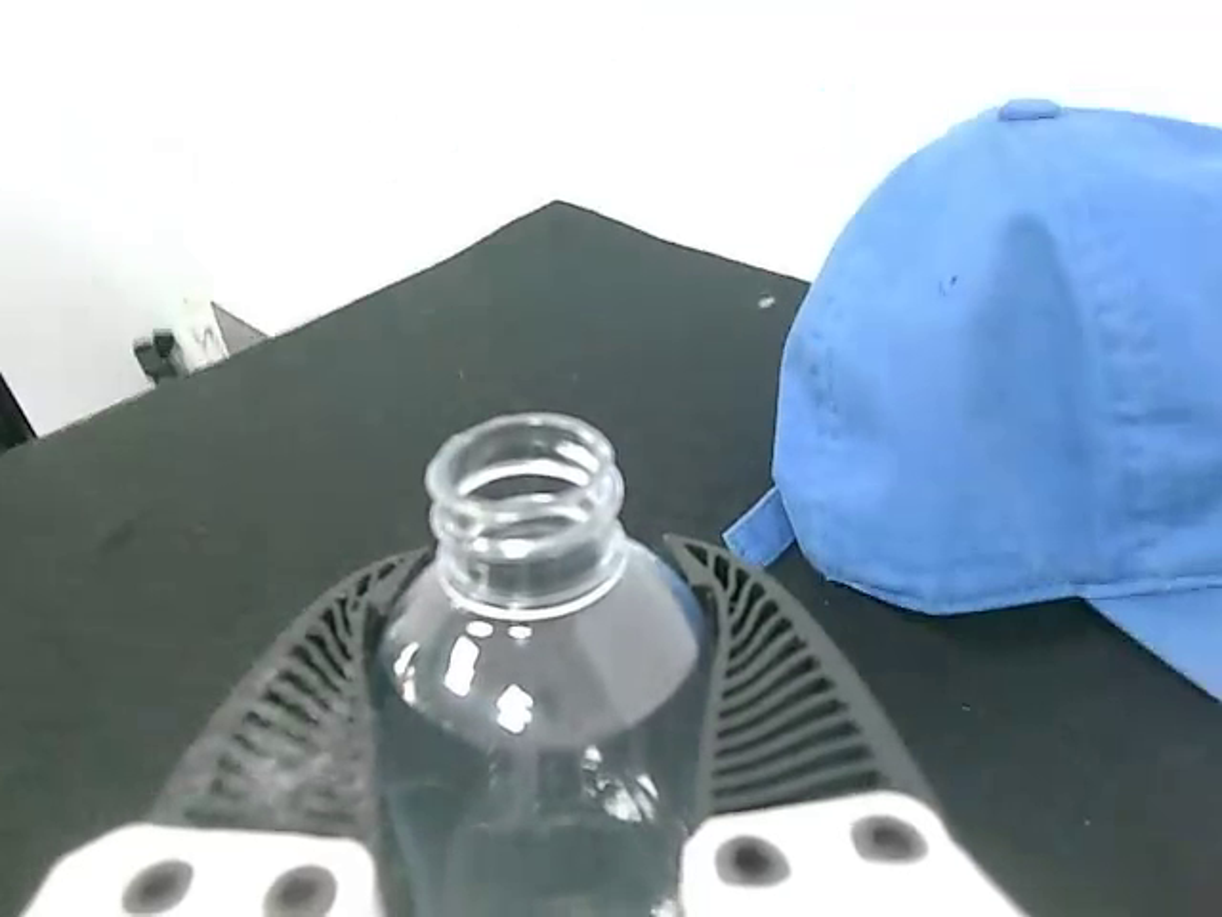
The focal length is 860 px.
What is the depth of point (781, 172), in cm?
41.5
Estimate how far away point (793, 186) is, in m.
0.41
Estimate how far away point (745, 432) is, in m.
0.33
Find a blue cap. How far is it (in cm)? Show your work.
Pixel: (1012, 365)
Edge pixels: (976, 610), (1122, 112)
Size in pixels = √((1122 − 976)² + (610 − 112)²) = 519 px
Real size ≈ 13.1 cm
Distance = focal length × real size / size in pixels = 860 × 13.1 / 519 = 21.7 cm
